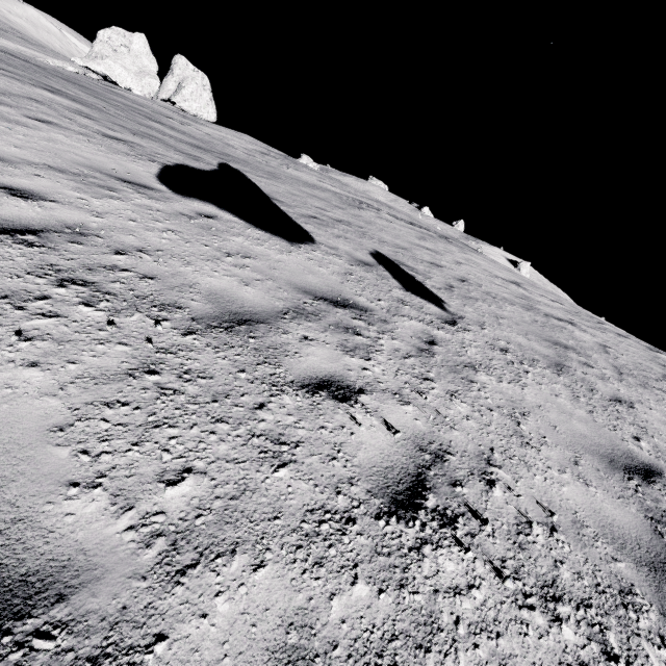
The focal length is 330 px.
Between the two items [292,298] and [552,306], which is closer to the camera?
[292,298]

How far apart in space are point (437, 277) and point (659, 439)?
208 inches

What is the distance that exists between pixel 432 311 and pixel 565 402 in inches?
95.0

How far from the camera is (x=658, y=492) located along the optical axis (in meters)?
3.63

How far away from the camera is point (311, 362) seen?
10.4 feet

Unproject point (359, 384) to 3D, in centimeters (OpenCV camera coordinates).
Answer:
(25, 49, 318)

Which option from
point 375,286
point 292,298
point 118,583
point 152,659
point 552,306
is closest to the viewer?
point 152,659

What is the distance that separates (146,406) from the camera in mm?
2068

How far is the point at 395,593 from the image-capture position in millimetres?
1718

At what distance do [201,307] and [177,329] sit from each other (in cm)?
47

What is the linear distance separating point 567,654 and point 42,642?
2.44 meters

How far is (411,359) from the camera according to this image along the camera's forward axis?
4.06 metres

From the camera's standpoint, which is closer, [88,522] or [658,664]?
[88,522]

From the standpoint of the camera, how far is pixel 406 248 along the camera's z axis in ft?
35.2

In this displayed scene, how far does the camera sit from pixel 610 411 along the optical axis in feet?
17.0

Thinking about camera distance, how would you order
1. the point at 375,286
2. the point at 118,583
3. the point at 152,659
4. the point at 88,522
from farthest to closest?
the point at 375,286 → the point at 88,522 → the point at 118,583 → the point at 152,659

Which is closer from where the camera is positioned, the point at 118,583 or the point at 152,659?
the point at 152,659

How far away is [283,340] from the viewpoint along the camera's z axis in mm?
3299

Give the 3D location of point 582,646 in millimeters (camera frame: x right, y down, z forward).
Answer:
(1390, 1750, 1857)

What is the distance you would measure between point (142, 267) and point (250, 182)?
744 centimetres

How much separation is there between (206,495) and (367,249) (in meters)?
7.29

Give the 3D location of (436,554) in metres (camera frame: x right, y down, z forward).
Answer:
(0.62, 1.32, 2.00)

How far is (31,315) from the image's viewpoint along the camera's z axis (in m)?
2.31
